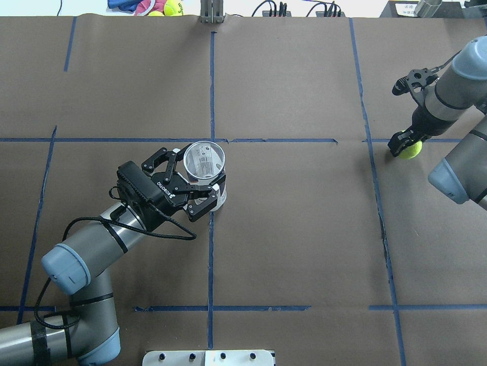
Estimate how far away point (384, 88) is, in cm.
95.5
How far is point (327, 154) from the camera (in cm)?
88.8
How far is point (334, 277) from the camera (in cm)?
78.4
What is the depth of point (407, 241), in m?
0.810
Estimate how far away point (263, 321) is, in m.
0.747
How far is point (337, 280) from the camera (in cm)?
78.1
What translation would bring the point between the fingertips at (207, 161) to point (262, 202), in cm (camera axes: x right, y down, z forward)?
12.4, 8.7, 16.7
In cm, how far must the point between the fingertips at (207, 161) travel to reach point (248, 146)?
24.7
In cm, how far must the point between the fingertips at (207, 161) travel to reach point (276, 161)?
26.7
